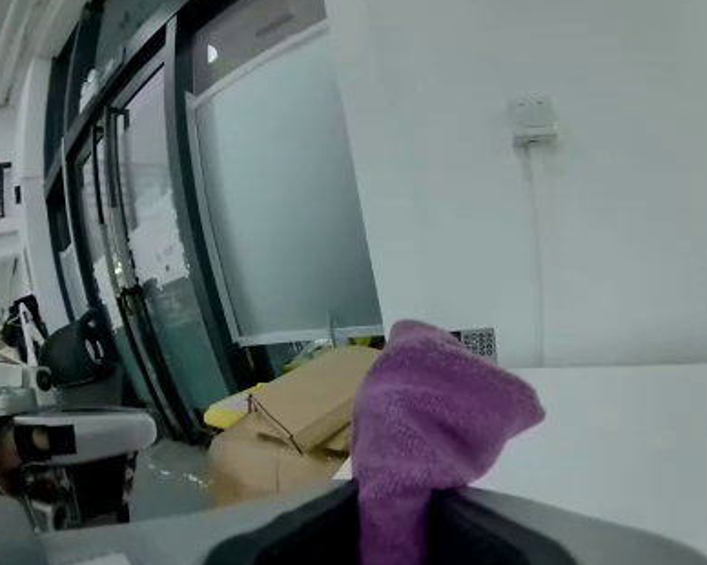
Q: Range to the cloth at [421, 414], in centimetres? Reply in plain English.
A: Roughly 8.5 centimetres from the viewpoint.
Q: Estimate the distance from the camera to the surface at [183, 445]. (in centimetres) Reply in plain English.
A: Maybe 170.6 centimetres.
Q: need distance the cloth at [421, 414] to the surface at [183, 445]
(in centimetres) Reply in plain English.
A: Just about 238.8 centimetres.
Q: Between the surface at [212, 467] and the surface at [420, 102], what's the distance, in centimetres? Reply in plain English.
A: Looks like 92.1 centimetres.
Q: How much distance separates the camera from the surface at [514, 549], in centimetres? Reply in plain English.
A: The camera is 3.7 centimetres from the surface at [514, 549].
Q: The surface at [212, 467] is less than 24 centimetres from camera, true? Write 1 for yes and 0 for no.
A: 0
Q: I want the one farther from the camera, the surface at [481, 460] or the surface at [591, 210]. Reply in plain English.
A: The surface at [591, 210] is further.
